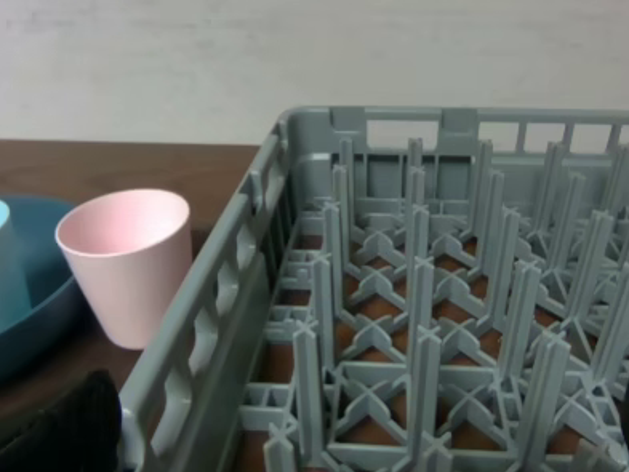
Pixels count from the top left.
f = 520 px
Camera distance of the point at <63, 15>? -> Somewhere near 58.9 cm.
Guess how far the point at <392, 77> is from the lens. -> Approximately 55.9 cm.
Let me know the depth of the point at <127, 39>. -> 59.2 cm, roughly.
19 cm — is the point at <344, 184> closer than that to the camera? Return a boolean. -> False
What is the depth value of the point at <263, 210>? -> I'd estimate 34.1 cm.
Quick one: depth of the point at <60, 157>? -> I'd estimate 62.5 cm.
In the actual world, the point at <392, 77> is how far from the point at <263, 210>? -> approx 29.4 cm
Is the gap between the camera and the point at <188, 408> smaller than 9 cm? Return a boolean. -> False
